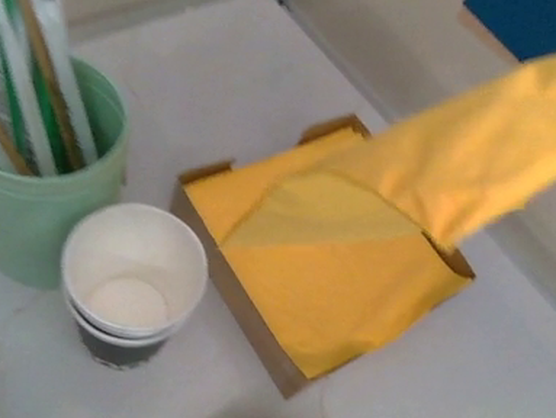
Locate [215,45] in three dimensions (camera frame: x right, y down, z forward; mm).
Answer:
(-70, -183, 667)

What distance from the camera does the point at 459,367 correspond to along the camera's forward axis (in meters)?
0.535

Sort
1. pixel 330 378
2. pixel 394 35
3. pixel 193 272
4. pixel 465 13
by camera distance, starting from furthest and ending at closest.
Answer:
pixel 394 35, pixel 465 13, pixel 330 378, pixel 193 272

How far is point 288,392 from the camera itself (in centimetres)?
46.0

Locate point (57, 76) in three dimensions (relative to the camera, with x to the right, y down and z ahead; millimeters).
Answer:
(-140, -84, 374)

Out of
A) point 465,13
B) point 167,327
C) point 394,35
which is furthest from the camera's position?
point 394,35

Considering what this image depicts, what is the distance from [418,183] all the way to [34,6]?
278 mm

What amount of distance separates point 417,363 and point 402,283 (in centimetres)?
7.9

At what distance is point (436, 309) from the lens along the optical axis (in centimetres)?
56.4

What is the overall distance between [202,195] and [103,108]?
0.124 meters

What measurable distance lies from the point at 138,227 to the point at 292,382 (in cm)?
17.5

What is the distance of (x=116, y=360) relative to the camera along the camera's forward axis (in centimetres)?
40.0

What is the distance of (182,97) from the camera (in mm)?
611

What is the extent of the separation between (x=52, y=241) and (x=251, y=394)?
19.8cm

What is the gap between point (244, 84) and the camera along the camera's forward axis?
0.648m

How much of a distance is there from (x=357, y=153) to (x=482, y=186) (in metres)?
0.038

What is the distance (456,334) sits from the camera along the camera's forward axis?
55.5 centimetres

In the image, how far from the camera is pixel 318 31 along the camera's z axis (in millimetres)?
795

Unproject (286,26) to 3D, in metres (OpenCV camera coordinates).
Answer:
(0.011, -0.221, 0.721)

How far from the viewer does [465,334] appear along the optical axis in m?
0.558

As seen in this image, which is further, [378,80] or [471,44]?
[378,80]

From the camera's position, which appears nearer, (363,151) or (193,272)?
(363,151)
